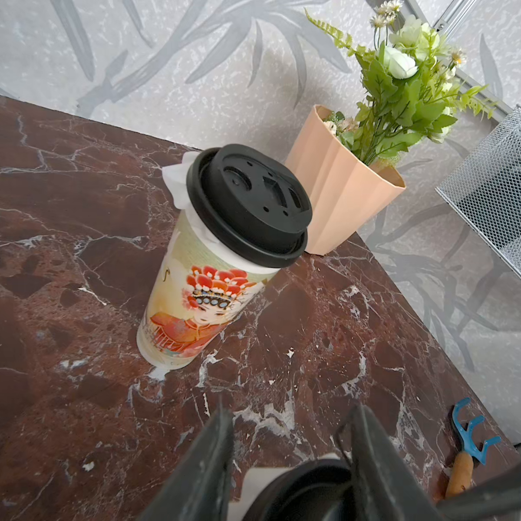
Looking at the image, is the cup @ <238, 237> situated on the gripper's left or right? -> Hmm, left.
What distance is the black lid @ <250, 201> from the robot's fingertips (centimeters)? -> Around 11.3 cm to the black lid @ <250, 201>.
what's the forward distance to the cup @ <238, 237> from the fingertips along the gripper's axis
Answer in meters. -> About 0.087 m, forward only.
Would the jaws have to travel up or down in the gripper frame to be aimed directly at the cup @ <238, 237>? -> Go up.
